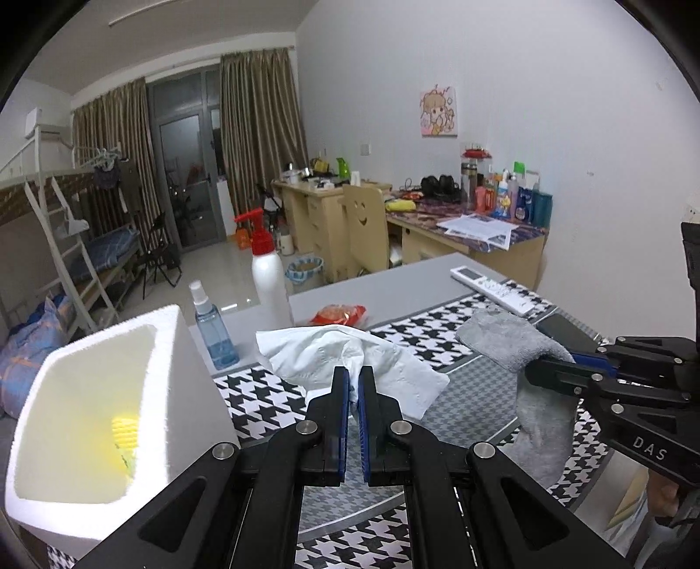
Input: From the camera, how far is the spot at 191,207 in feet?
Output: The spot at 191,207 sits about 10ft away.
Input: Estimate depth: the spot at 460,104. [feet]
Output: The camera is 3ft from the spot at 460,104.
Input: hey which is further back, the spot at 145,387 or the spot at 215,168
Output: The spot at 215,168 is the more distant one.
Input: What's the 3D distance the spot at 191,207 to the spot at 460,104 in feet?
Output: Straight line: 11ft.
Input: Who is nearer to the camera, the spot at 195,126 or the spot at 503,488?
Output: That would be the spot at 503,488.
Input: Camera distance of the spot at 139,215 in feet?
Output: Maybe 8ft.
